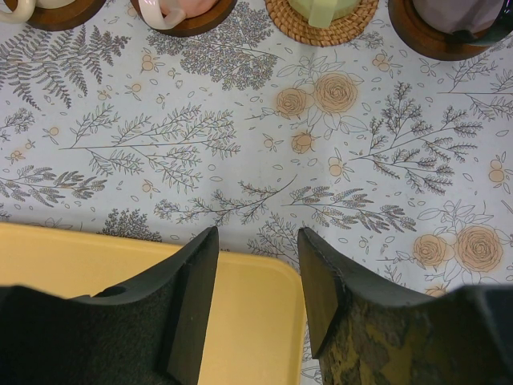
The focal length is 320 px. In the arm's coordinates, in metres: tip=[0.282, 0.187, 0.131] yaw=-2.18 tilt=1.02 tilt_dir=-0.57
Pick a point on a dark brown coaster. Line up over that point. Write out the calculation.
Dark brown coaster: pixel (195, 26)
Going straight down, the gripper lands at: (268, 238)
Error right in the image ≈ -0.065 m
Error up in the image ≈ 0.193 m
Image right, in the arm's axes = (cos(yaw), sin(yaw)) = (cos(-2.18), sin(-2.18)) = (-0.572, -0.820)
Image up, in the arm's axes = (-sin(yaw), cos(yaw)) = (0.820, -0.572)
Move = error right × image right + error up × image up = -0.065 × (-0.572, -0.820) + 0.193 × (0.820, -0.572) = (0.195, -0.057) m
Target = tip + move = (0.282, 0.187) + (0.195, -0.057) = (0.477, 0.130) m
Distance to move = √(0.195² + (-0.057)²) = 0.203 m
Lined up before the move (within 0.02 m)? 0.203 ≥ 0.02, so no
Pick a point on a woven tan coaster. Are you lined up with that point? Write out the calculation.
Woven tan coaster: pixel (345, 28)
Going straight down, the gripper lands at: (268, 238)
Error right in the image ≈ 0.073 m
Error up in the image ≈ 0.190 m
Image right, in the arm's axes = (cos(yaw), sin(yaw)) = (cos(-2.18), sin(-2.18)) = (-0.572, -0.820)
Image up, in the arm's axes = (-sin(yaw), cos(yaw)) = (0.820, -0.572)
Move = error right × image right + error up × image up = 0.073 × (-0.572, -0.820) + 0.190 × (0.820, -0.572) = (0.114, -0.169) m
Target = tip + move = (0.282, 0.187) + (0.114, -0.169) = (0.396, 0.018) m
Distance to move = √(0.114² + (-0.169)²) = 0.204 m
Lined up (within 0.02 m)? 0.204 ≥ 0.02, so no
